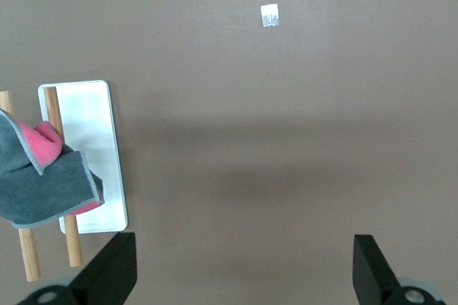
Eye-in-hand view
sideways and vertical correction to aim the gripper at the small white tag at x=269, y=15? Answer: 0.009 meters right, 0.155 meters up.
The cloth at x=29, y=179 is to the right of the end effector, true? Answer: Nope.
Can you tell how far the small white tag at x=269, y=15 is from the camera? Answer: 0.541 meters.
Along the approach direction, how far is the cloth at x=29, y=179 past the fingertips? Answer: 0.260 meters.
